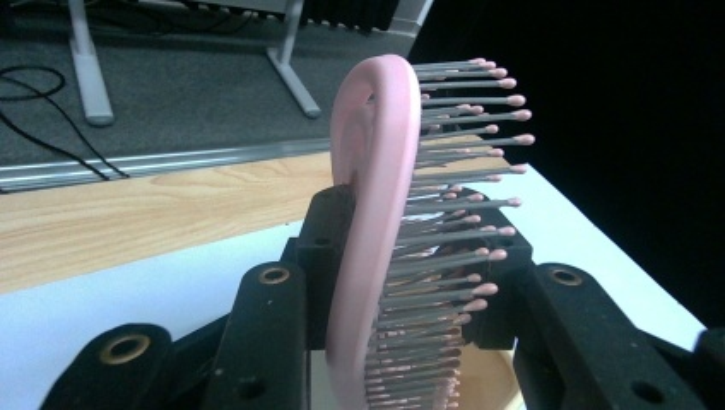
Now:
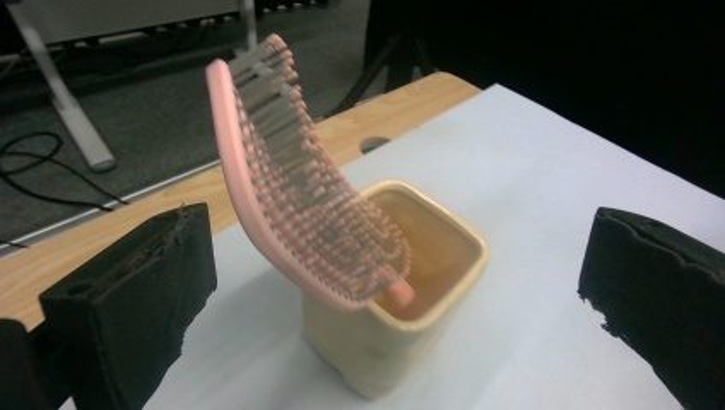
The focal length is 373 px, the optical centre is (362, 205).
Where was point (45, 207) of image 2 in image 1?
[22, 144]
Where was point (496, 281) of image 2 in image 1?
hidden
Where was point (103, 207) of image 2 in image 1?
[84, 163]
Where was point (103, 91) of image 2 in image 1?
[125, 47]
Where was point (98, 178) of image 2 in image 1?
[89, 131]
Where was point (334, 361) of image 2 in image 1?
out of view
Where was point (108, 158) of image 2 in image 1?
[107, 114]
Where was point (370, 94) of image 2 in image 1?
hidden
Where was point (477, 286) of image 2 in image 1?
hidden
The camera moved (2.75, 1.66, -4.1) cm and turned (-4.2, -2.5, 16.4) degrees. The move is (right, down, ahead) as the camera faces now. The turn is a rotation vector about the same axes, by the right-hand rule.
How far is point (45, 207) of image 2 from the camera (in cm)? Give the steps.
Match in image 1: (22, 144)
Lens distortion: small
Corrected for the turn = (22, 144) rotated by (4.2, 2.5, -16.4) degrees = (42, 212)
Shift in y = 212 - 207 = 5 px, too small to triangulate
Depth by eye ≈ 106.7 cm
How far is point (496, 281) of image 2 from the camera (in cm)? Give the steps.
Match in image 1: hidden, so can't triangulate
Depth by eye ≈ 32.2 cm
